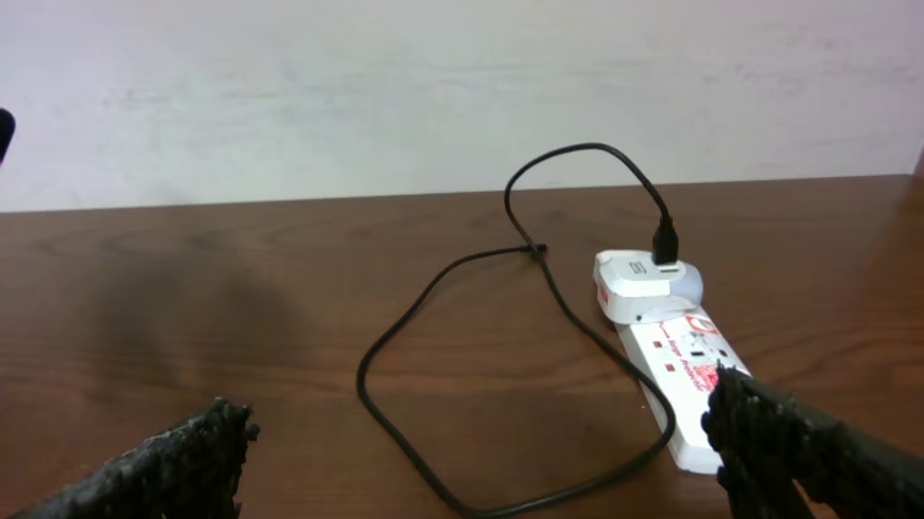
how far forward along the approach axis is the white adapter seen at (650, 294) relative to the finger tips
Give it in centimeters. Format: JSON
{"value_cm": 21}
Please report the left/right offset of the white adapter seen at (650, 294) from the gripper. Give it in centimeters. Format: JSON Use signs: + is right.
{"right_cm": 13}
